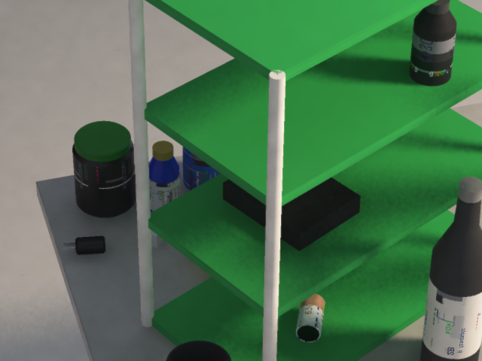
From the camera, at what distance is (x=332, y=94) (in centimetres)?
199.6

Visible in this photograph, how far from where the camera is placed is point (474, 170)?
216.3 centimetres

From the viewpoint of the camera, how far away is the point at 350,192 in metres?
2.079

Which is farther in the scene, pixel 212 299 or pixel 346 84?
pixel 212 299

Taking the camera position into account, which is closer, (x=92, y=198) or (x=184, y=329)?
(x=184, y=329)

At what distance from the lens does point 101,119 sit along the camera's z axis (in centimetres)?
381.7

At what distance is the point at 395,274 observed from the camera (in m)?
2.262

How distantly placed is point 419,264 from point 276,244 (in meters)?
0.464

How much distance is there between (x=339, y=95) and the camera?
6.546ft

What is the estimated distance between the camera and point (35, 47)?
13.269ft

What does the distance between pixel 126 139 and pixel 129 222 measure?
12.7cm

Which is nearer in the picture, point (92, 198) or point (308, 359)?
point (308, 359)

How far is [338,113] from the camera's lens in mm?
1965

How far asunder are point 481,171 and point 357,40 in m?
0.436

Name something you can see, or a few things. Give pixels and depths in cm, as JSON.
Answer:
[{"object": "charger", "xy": [86, 245], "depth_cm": 229.6}, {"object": "bottle", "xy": [163, 175], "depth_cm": 231.3}]

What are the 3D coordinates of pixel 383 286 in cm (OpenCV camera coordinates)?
(19.7, 14.6, 224.4)

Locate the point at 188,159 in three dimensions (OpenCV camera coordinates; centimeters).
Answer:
(-7.7, -3.0, 238.0)

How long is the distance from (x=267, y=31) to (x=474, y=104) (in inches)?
34.55
